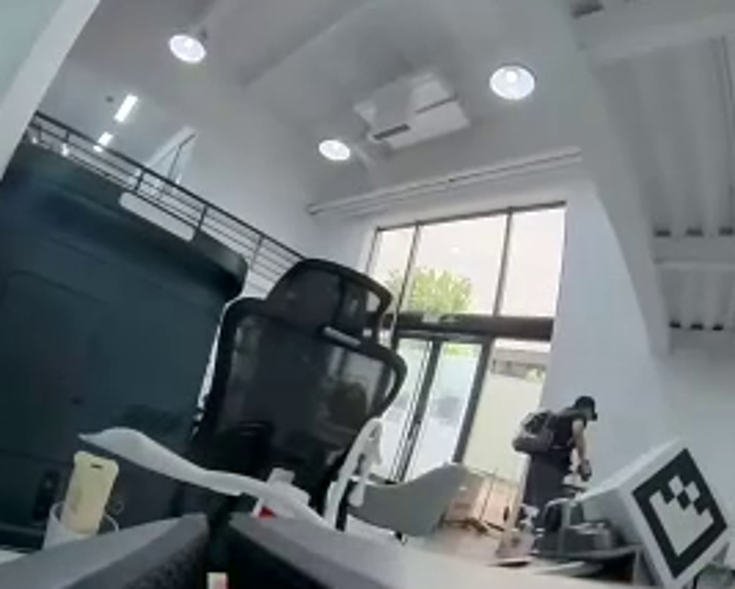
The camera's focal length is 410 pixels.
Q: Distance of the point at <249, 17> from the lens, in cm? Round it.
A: The camera is 470 cm from the point at <249, 17>.
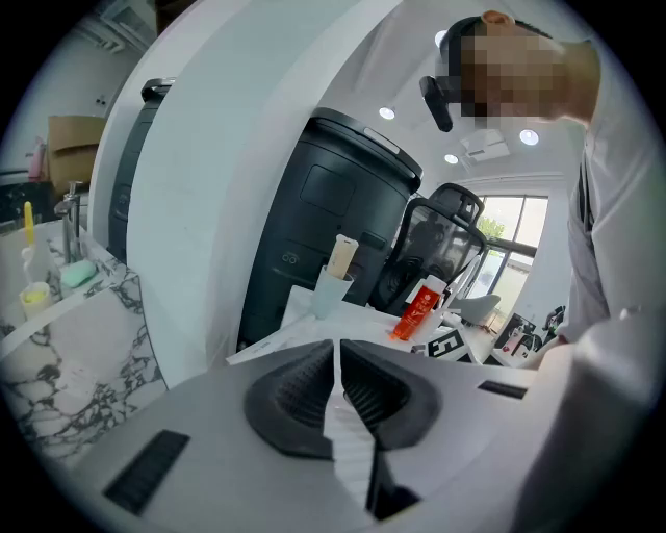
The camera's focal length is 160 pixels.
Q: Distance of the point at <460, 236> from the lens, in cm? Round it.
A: The camera is 67 cm from the point at <460, 236>.
